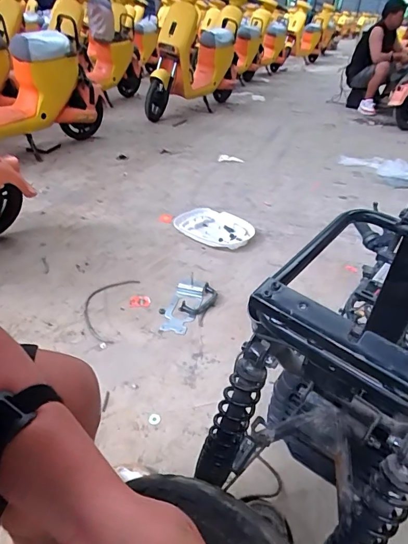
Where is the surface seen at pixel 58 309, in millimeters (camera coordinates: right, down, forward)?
(-477, 122, 1289)

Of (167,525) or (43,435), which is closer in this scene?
(167,525)

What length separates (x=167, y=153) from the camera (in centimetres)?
251.3

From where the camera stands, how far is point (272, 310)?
1.287 ft

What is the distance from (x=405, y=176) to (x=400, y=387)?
2.400 metres

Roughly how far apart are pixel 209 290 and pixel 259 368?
903mm

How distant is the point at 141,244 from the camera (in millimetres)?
1675

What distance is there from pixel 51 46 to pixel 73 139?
63.5cm

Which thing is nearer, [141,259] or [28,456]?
[28,456]

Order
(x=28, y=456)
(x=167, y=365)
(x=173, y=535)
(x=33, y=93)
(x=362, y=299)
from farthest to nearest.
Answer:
(x=33, y=93)
(x=167, y=365)
(x=362, y=299)
(x=28, y=456)
(x=173, y=535)

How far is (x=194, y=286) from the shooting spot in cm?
140.9

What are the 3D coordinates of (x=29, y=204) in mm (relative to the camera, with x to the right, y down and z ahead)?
(-828, -320, 1863)

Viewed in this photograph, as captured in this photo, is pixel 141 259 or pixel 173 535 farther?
pixel 141 259

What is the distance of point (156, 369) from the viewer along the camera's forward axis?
1107mm

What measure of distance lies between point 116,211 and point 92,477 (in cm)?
167.4

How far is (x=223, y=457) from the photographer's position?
53.6cm

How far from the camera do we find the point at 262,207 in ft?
6.900

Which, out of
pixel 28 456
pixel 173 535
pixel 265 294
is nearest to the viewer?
pixel 173 535

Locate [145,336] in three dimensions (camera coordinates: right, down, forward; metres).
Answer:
(-0.181, 0.200, 1.213)

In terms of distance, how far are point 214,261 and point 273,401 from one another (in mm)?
749

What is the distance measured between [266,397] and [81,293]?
0.717 metres

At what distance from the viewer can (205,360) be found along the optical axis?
3.769ft

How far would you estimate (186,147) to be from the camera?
9.067 ft
